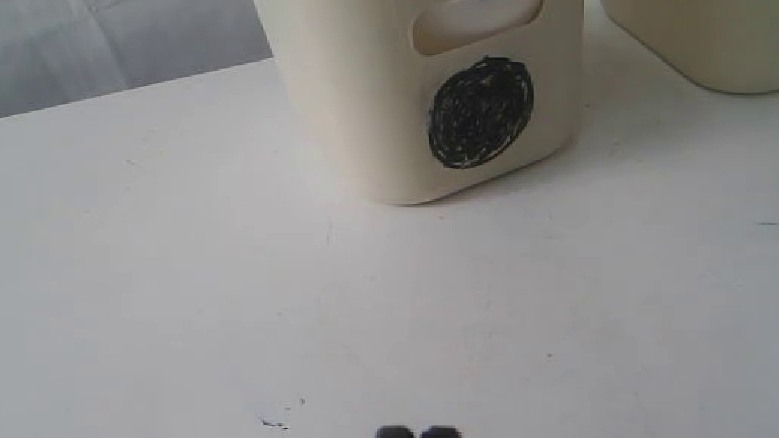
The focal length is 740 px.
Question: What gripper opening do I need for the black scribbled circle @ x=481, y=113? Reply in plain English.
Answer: The black scribbled circle @ x=481, y=113 has a width of 6.9 centimetres.

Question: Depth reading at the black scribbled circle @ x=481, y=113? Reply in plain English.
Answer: From where the picture was taken, the black scribbled circle @ x=481, y=113 is about 43.2 centimetres away.

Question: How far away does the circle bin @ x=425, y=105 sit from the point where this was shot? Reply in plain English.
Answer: In this image, the depth of the circle bin @ x=425, y=105 is roughly 41.4 centimetres.

